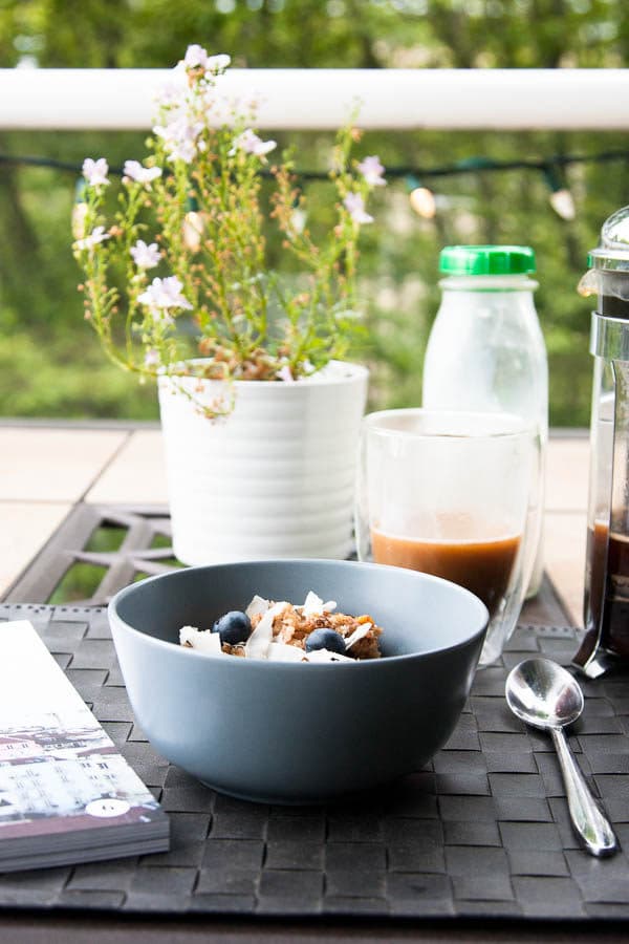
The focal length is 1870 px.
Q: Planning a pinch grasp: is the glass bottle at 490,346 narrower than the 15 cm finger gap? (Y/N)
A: Y
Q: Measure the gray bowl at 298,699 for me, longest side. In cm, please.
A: 14.1 cm
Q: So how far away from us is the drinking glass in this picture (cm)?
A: 94.5 cm
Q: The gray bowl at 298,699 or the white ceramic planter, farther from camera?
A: the white ceramic planter
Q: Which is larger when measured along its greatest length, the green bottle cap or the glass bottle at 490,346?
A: the glass bottle
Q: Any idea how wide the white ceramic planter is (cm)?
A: 12.5 cm
